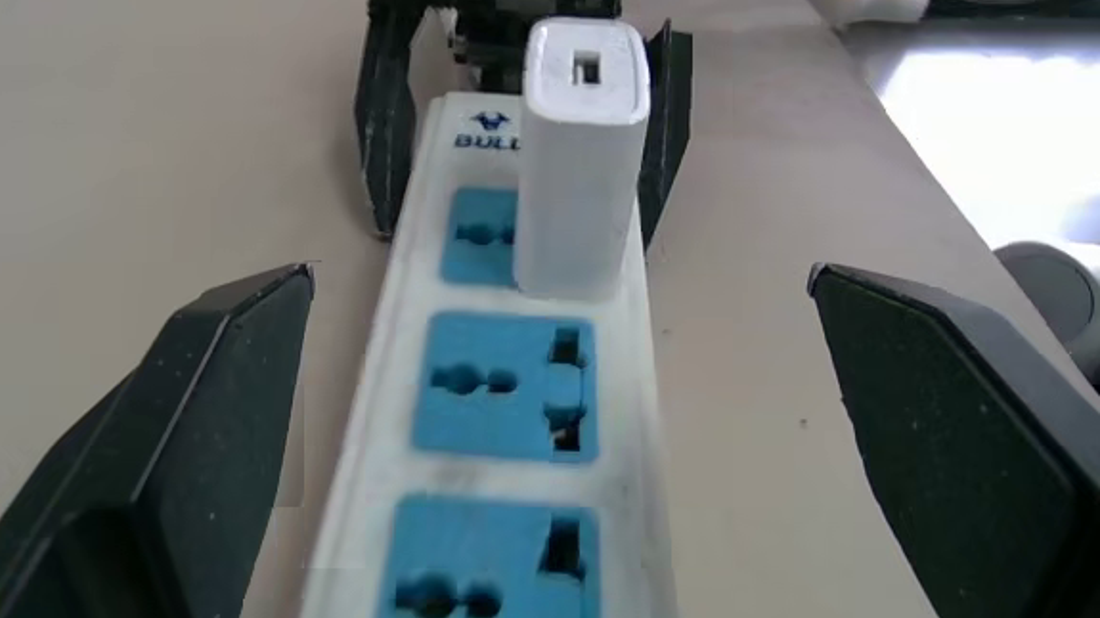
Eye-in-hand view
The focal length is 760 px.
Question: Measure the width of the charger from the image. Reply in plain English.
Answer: Somewhere near 2.1 centimetres.

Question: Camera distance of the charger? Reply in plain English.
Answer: Maybe 13.4 centimetres.

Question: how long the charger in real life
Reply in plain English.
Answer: 5.5 centimetres, roughly.

